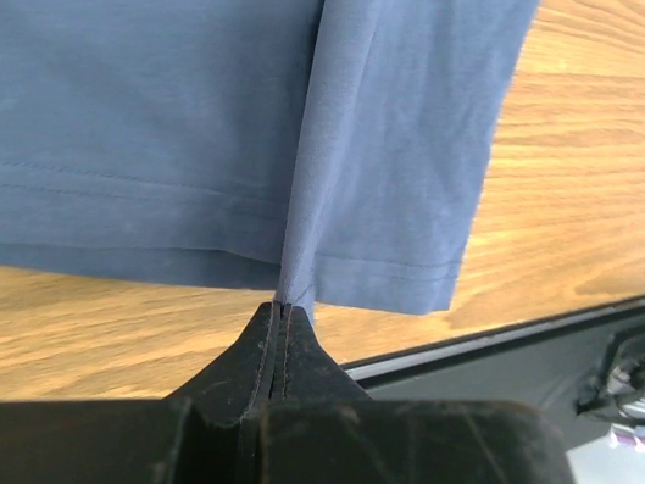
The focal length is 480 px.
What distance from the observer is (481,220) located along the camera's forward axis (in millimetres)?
240

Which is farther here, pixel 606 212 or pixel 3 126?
pixel 606 212

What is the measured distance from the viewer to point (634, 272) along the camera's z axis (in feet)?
1.10

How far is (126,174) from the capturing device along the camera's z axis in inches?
6.05

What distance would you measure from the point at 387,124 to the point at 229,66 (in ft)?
0.22

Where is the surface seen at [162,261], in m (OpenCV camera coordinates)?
(-0.058, 0.007, 0.169)

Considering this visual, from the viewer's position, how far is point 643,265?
1.101ft

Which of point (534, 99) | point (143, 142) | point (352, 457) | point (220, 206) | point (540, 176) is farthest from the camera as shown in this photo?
point (540, 176)

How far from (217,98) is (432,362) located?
0.619ft

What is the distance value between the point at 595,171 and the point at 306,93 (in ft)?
0.60

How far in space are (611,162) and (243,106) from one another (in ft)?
0.71

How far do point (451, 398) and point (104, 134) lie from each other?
0.24m

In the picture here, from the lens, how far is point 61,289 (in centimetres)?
15.7

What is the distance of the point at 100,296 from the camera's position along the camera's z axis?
16.4 centimetres

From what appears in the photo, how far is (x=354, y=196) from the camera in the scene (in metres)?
0.20

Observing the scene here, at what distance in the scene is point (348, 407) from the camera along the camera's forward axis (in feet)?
0.11

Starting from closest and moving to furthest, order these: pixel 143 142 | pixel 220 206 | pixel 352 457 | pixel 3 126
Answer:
pixel 352 457, pixel 3 126, pixel 143 142, pixel 220 206

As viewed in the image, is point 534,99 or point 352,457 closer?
point 352,457

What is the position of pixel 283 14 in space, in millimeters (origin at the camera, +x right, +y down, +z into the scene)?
(-13, -75, 158)

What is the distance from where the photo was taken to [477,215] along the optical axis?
23.8 cm

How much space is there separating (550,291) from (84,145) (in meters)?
0.27

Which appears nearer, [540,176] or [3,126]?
[3,126]

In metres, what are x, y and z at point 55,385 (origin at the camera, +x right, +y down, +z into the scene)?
(-0.098, 0.053, 0.168)
